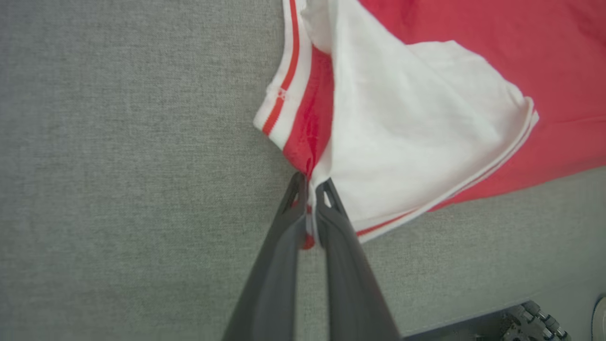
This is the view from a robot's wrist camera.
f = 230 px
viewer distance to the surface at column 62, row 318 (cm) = 11.0
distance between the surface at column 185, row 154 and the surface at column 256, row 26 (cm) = 8.5
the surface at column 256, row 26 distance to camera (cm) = 13.6
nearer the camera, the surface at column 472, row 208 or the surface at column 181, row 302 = surface at column 181, row 302
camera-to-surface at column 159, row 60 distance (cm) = 12.4
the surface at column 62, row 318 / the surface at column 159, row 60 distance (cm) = 14.5
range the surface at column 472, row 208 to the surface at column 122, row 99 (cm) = 22.7
